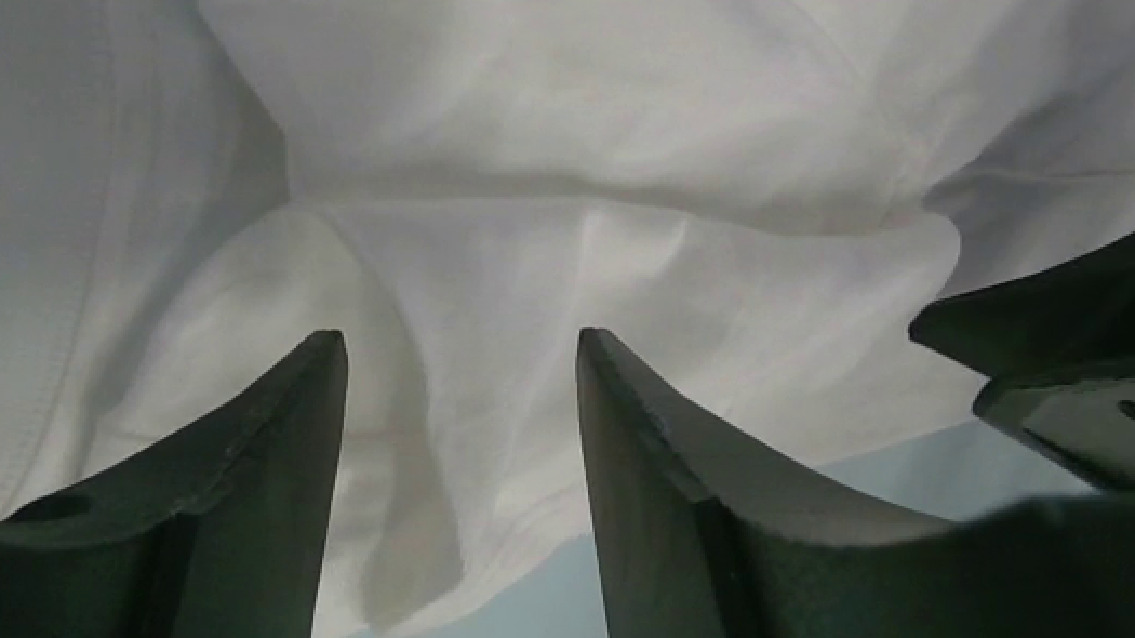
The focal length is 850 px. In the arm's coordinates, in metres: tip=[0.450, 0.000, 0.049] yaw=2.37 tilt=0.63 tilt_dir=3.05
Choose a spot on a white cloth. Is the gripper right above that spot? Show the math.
White cloth: at (684, 37)
Spot straight below the gripper: (408, 300)
Offset right in the image ≈ 0.069 m
Offset up in the image ≈ 0.041 m
Image right, in the arm's axes = (cos(yaw), sin(yaw)) = (cos(2.37), sin(2.37)) = (-0.717, 0.697)
Image up, in the arm's axes = (-sin(yaw), cos(yaw)) = (-0.697, -0.717)
Move = offset right * image right + offset up * image up = 0.069 * (-0.717, 0.697) + 0.041 * (-0.697, -0.717) = (-0.078, 0.019) m
Target = tip + move = (0.450, 0.000) + (-0.078, 0.019) = (0.372, 0.019) m
Length of the move = sqrt((-0.078)^2 + 0.019^2) = 0.080 m
Lined up (within 0.02 m)? 0.080 >= 0.02, so no
